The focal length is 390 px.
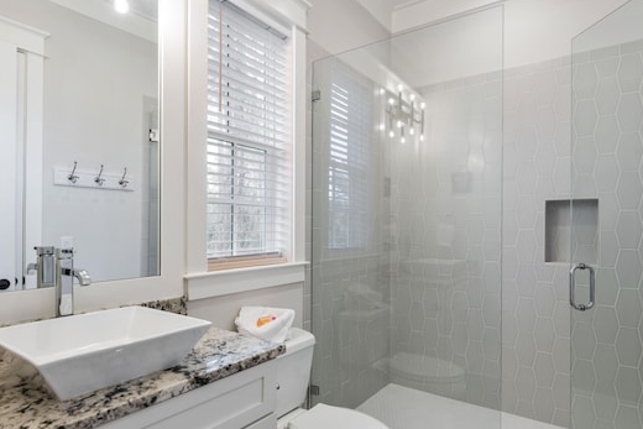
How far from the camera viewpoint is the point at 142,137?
1489 mm

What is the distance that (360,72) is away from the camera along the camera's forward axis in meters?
2.34

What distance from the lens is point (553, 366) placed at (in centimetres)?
225

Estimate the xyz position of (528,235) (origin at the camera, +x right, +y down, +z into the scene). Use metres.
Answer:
(1.29, 0.13, 2.37)

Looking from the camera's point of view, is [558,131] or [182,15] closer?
[182,15]

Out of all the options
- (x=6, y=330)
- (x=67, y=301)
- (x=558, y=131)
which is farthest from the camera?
(x=558, y=131)

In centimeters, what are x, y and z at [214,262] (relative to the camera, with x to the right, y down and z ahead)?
(-48, 22, 177)

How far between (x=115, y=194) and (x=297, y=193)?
3.04 feet

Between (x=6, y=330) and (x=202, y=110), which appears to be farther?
(x=202, y=110)

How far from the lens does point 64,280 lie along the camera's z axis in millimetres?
1197

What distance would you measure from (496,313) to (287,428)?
1184 mm

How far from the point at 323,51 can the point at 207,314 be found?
1632 millimetres

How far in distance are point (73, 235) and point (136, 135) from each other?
0.42 m

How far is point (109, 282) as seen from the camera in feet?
4.43

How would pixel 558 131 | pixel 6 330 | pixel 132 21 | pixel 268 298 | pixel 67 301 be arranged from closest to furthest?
pixel 6 330 < pixel 67 301 < pixel 132 21 < pixel 268 298 < pixel 558 131

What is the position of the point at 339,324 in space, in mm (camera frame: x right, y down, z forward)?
(111, 660, 2307)

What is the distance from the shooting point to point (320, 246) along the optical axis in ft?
7.43

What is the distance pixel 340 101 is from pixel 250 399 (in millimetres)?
1729

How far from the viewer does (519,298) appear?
2.37m

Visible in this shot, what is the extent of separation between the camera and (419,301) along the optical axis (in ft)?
7.19

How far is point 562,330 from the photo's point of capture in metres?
2.24

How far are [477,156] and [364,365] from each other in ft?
4.45

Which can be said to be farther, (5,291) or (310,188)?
(310,188)
